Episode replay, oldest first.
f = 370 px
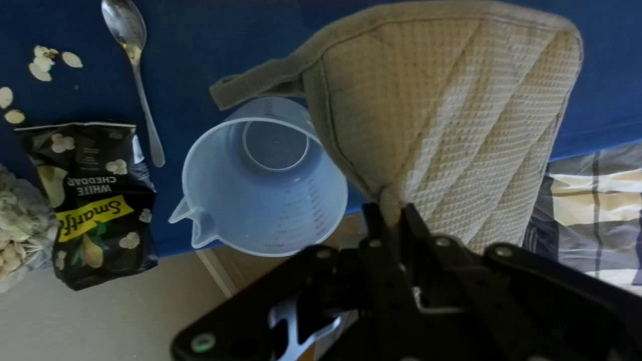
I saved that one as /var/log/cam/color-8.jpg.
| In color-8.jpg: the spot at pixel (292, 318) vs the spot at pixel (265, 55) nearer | the spot at pixel (292, 318) |
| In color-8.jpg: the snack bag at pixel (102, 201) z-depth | 39.4cm |
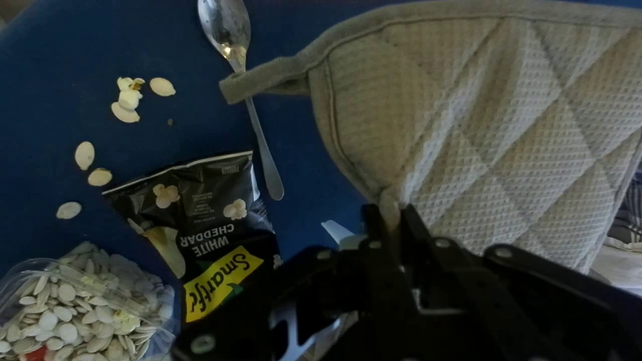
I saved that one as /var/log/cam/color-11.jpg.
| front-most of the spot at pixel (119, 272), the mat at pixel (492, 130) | the mat at pixel (492, 130) |
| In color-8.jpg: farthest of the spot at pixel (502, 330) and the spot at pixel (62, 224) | the spot at pixel (62, 224) |
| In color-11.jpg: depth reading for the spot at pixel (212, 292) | 28.2cm |
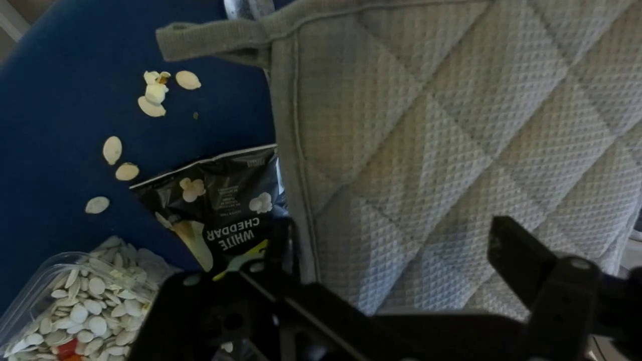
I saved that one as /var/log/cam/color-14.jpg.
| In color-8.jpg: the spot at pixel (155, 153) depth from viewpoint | 40.9cm |
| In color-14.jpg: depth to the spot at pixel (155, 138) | 29.5cm |
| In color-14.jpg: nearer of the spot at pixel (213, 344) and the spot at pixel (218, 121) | the spot at pixel (213, 344) |
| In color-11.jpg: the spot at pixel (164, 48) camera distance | 27.0cm |
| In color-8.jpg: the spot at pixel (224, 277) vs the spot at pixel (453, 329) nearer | the spot at pixel (453, 329) |
